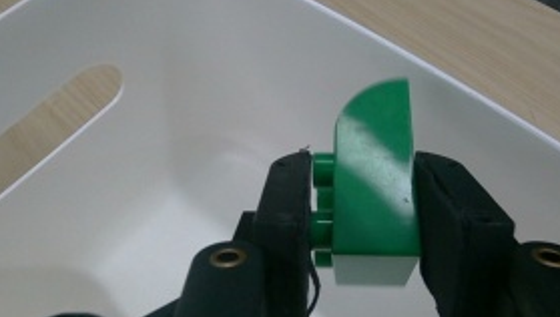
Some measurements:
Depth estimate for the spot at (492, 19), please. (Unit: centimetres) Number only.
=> 31.8
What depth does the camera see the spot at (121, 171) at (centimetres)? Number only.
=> 24.0
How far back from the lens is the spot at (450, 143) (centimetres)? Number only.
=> 14.3
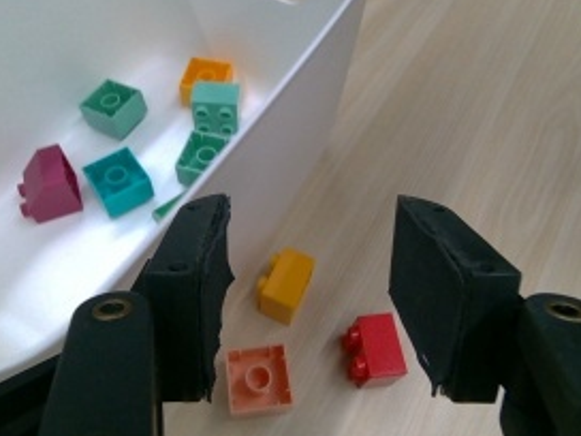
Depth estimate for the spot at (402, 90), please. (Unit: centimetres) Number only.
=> 37.3
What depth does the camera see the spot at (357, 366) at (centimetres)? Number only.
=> 23.5
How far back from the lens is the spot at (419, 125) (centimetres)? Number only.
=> 35.6
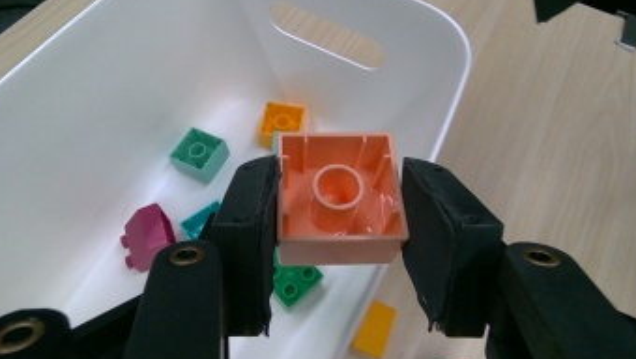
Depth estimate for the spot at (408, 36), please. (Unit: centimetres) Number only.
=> 23.2
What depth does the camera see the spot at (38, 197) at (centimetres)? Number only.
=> 21.8
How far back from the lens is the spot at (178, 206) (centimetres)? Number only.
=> 30.4
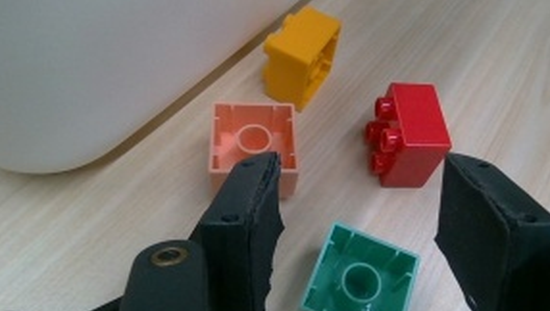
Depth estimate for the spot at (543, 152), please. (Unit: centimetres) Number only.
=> 19.0
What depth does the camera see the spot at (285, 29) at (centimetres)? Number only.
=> 17.8
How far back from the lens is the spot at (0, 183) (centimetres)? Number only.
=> 16.6
